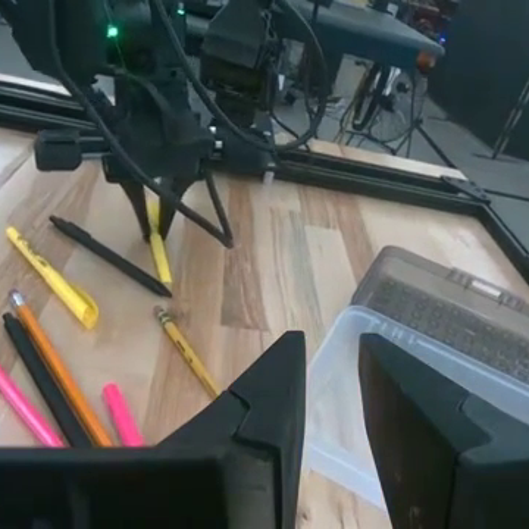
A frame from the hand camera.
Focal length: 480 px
Input: Looking from the camera, where would a wedge on the yellow pencil seen at x=160, y=313 stop it from drifting sideways into the dark pen seen at x=69, y=228, left or right?
Output: left
Input: The arm nudges the yellow pencil seen at x=160, y=313 directly toward the dark pen seen at x=69, y=228. In which image direction does the yellow pencil seen at x=160, y=313 move, left or right?
Output: left
Input: Pushing a blind up over this picture from the bottom, which disappears first: the dark pen seen at x=69, y=228 or the yellow pencil seen at x=160, y=313?
Output: the yellow pencil
